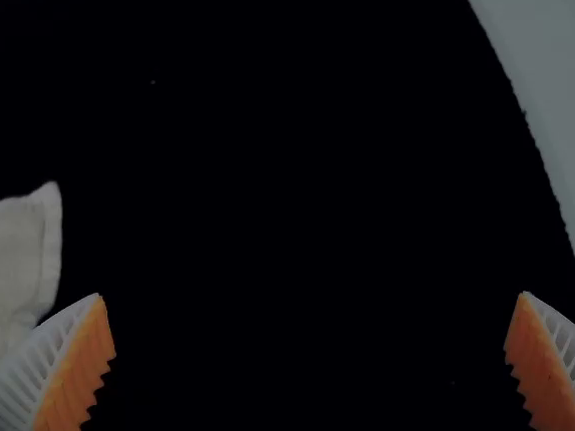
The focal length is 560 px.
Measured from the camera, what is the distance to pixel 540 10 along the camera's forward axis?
450 millimetres

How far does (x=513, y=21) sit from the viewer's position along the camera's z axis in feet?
1.43

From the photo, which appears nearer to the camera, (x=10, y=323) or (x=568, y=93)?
(x=10, y=323)

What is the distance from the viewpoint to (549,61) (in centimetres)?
40.8

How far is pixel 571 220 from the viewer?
32.4 cm

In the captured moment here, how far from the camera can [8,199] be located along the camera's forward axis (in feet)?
1.00

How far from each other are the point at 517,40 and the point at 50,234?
39.2 centimetres

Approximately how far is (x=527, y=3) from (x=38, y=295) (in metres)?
0.48

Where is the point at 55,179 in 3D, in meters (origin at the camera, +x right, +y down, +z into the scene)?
(-0.144, -0.022, 0.316)

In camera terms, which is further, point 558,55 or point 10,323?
point 558,55

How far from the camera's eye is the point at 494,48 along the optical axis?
1.349ft

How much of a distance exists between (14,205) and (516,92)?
36.3 cm

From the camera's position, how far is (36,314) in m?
0.25

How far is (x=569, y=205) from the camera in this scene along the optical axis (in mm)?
330

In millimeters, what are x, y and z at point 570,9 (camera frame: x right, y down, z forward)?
(287, -213, 458)

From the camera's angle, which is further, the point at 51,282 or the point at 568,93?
the point at 568,93

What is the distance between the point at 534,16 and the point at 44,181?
0.44 metres

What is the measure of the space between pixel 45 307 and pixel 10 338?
0.090 ft

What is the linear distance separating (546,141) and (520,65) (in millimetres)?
82

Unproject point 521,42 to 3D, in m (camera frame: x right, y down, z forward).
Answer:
(0.201, -0.151, 0.419)

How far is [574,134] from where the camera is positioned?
0.36m
